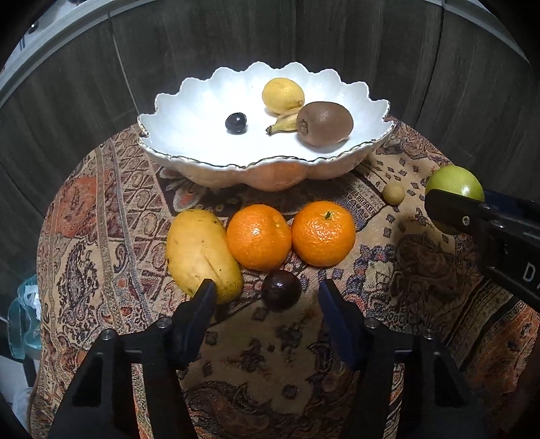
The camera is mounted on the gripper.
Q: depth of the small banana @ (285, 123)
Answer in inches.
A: Roughly 8.9 inches from the viewpoint.
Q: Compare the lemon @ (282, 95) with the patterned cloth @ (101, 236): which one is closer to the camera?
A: The patterned cloth, it seems.
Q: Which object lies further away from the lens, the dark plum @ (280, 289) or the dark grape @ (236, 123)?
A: the dark grape
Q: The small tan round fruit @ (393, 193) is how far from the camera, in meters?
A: 0.169 meters from the camera.
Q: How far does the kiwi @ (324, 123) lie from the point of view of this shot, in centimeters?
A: Maybe 18.5 centimeters.
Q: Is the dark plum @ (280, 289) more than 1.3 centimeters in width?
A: yep
